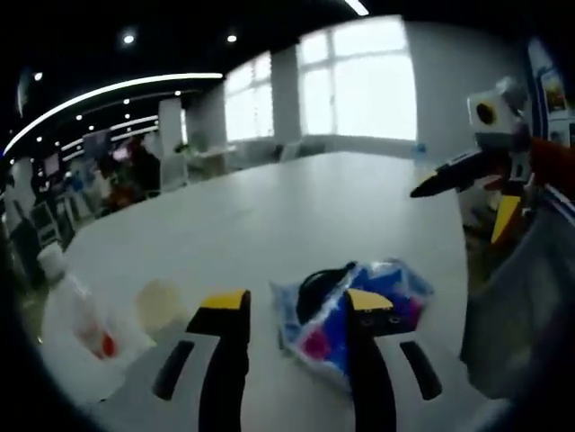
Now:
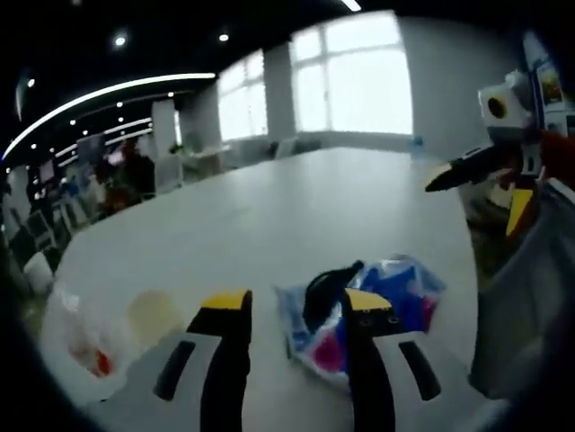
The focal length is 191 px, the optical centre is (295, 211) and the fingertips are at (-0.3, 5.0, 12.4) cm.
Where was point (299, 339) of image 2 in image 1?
[291, 332]
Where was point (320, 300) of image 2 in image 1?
[313, 297]
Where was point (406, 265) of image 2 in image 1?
[394, 267]
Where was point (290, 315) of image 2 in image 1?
[285, 310]
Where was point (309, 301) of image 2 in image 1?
[302, 298]
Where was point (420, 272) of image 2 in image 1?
[407, 275]
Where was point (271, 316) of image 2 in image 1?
[267, 311]
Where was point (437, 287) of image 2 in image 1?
[425, 290]
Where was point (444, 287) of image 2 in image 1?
[431, 290]
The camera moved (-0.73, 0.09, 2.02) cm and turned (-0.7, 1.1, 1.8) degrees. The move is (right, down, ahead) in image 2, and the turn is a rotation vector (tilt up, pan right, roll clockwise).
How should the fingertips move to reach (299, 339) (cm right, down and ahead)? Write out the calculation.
Same point in image 1: (291, 332)
Lens distortion: too large to triangulate
Depth by eye ~ 16.1 cm
Right of the camera ~ 0.4 cm
Down from the camera ~ 12.9 cm
Offset = (right, down, depth) - fingertips = (0.4, 12.9, 16.1) - (-0.3, 5.0, 12.4) = (0.7, 7.9, 3.7) cm
If I closed now, would that point be between the fingertips? no
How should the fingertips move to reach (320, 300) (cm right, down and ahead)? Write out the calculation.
Same point in image 1: (313, 297)
Lens distortion: small
Without the rotation = (313, 297) rotated by (0.7, -1.1, -1.8) degrees = (312, 294)
Shift in x = 312 - 320 = -8 px, too small to triangulate
Depth by eye ~ 21.1 cm
Right of the camera ~ 3.0 cm
Down from the camera ~ 10.7 cm
Offset = (right, down, depth) - fingertips = (3.0, 10.7, 21.1) - (-0.3, 5.0, 12.4) = (3.3, 5.7, 8.7) cm
If I closed now, would that point be between the fingertips? no
